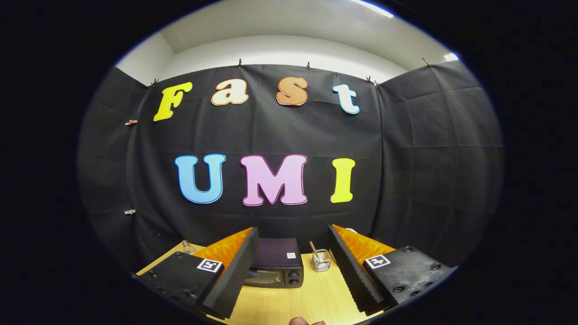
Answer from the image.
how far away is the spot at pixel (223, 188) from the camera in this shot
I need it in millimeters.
about 784 millimeters
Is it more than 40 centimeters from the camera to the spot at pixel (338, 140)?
yes
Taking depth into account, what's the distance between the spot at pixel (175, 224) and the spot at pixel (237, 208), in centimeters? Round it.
about 52 centimeters
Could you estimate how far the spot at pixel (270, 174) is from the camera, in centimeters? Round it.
about 82 centimeters
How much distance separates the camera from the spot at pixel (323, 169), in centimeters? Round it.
about 89 centimeters
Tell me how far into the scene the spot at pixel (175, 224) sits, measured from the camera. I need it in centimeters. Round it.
about 70 centimeters
